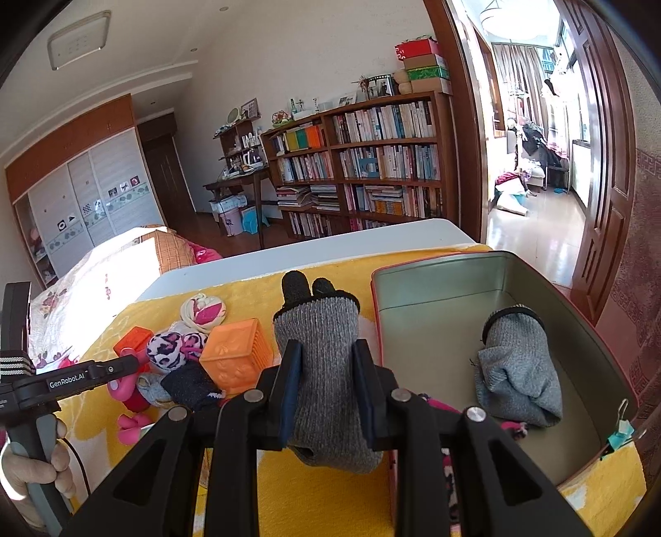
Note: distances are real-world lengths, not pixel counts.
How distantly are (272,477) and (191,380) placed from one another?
0.112 meters

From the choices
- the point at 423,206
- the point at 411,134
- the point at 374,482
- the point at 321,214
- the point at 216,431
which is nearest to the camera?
the point at 216,431

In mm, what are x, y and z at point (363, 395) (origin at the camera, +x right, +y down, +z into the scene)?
(14, 40, 83)

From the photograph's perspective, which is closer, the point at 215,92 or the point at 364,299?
the point at 364,299

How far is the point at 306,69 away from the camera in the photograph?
4.925ft

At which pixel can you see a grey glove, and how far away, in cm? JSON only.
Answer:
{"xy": [318, 364], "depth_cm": 10.9}

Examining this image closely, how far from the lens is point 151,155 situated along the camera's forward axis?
3.838 meters

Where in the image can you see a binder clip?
[620,430]

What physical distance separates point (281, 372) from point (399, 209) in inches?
63.72

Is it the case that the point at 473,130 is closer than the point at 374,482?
No

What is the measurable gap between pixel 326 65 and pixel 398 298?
6.416ft

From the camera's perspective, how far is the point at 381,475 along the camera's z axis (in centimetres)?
13.5

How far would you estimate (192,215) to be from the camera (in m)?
4.740

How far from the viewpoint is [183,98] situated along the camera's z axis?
3150 millimetres

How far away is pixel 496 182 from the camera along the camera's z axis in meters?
2.307

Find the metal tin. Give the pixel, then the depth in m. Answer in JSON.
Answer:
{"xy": [455, 306], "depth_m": 0.269}

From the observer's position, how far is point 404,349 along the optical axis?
0.770 ft

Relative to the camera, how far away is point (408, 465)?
1.94 inches

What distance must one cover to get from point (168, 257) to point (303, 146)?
137.0 cm

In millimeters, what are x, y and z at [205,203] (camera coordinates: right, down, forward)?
(-2260, -1501, 4283)
